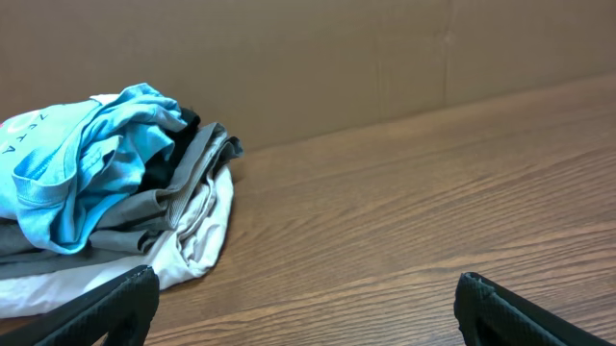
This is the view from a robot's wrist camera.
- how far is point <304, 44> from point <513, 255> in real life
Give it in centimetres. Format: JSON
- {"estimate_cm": 44.8}
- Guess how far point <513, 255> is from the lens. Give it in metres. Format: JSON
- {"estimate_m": 0.304}
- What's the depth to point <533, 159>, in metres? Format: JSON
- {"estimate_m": 0.440}
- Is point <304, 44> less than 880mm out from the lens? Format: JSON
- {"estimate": true}
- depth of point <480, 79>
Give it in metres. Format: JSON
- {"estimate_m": 0.646}
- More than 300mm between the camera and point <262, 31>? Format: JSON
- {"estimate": true}
